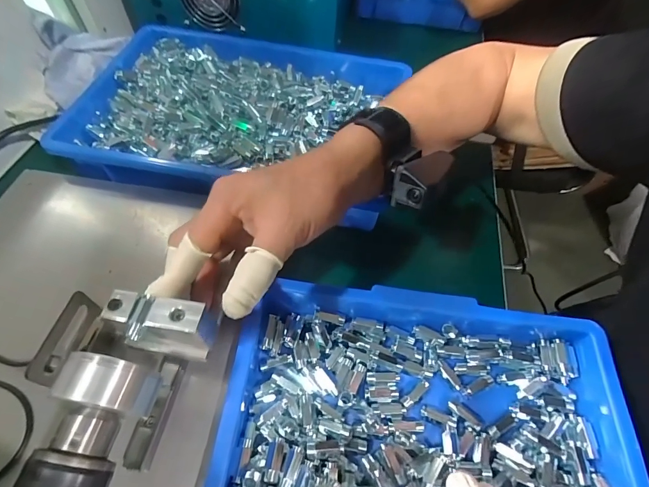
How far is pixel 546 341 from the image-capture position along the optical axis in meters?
0.310

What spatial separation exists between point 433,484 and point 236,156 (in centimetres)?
33.9

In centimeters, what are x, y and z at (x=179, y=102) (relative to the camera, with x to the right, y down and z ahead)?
(-16.5, -16.0, 41.1)

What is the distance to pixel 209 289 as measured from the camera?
27.4cm

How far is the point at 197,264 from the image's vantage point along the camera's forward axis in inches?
9.31

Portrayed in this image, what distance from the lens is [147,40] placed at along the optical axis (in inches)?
18.84

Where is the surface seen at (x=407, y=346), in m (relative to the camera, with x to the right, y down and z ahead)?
(0.073, 0.091, 0.319)

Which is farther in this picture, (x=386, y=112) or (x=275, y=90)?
(x=275, y=90)

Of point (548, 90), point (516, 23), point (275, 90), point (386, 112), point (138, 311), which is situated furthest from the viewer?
point (516, 23)

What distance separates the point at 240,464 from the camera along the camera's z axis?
0.254m

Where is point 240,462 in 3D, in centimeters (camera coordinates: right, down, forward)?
(-5.9, 15.4, 25.5)

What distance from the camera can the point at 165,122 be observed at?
394mm

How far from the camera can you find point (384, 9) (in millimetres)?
627

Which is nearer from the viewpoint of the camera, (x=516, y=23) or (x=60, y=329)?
(x=60, y=329)

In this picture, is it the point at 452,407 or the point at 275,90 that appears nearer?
the point at 452,407

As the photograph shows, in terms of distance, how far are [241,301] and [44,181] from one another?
1.034ft

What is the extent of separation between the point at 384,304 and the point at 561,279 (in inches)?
51.72

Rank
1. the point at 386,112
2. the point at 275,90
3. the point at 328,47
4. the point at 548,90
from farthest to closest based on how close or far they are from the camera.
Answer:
the point at 328,47
the point at 275,90
the point at 548,90
the point at 386,112

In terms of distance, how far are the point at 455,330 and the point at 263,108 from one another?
1.027 ft

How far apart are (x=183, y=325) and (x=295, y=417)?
0.118 meters

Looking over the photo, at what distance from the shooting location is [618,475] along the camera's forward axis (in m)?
0.254

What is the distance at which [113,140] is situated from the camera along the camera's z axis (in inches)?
14.50

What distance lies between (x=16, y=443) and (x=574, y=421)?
0.413 metres
